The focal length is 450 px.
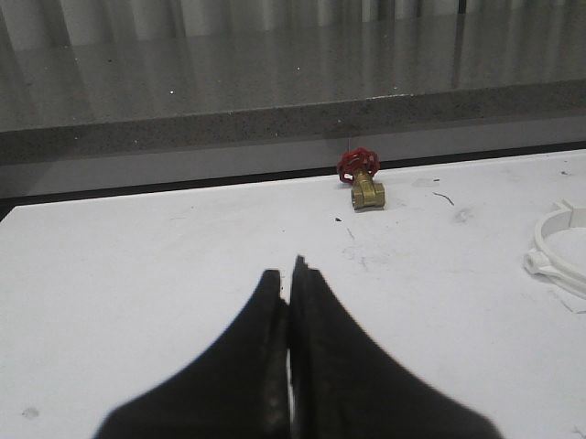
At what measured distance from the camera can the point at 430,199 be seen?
505 millimetres

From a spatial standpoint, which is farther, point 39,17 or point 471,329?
point 39,17

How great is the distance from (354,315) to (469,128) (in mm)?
331

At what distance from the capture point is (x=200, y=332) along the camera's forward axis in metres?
0.35

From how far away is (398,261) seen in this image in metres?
0.41

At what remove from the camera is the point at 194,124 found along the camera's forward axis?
53.6 centimetres

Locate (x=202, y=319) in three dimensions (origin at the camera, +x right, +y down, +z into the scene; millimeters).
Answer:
(-73, 96, 360)

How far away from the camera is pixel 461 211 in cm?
47.6

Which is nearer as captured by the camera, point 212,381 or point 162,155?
point 212,381

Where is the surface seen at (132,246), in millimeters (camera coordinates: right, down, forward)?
(-165, 48, 461)

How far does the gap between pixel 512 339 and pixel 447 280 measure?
73mm

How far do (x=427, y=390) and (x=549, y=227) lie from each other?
416 millimetres

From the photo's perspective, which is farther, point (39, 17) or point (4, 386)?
point (39, 17)

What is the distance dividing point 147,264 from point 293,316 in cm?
34.9

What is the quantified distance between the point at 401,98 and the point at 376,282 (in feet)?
0.83

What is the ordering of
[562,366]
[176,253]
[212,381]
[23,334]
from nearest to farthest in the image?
[212,381] < [562,366] < [23,334] < [176,253]

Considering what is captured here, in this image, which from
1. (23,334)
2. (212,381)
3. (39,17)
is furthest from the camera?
(39,17)

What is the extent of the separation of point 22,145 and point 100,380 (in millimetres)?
345

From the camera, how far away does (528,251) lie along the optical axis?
0.38 m

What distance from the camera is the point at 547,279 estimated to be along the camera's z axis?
0.37m

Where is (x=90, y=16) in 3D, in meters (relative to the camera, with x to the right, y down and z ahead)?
(-0.472, -0.423, 1.051)

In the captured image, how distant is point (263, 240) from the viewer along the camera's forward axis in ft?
1.49

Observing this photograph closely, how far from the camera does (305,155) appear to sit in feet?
1.87
